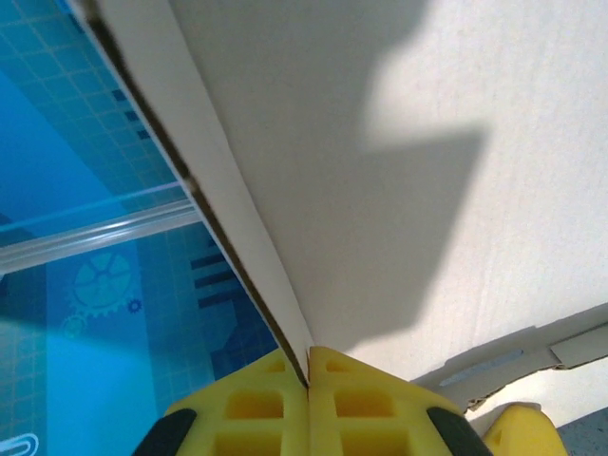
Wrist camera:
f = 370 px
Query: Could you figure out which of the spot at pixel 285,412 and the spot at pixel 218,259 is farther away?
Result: I think the spot at pixel 218,259.
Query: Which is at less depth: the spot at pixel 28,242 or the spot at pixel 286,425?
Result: The spot at pixel 286,425.
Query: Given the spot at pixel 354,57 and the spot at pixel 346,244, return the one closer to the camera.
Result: Closer: the spot at pixel 354,57
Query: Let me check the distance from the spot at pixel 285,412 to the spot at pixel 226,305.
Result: About 701 mm, straight-line.
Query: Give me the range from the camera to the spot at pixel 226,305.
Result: Its depth is about 738 mm.
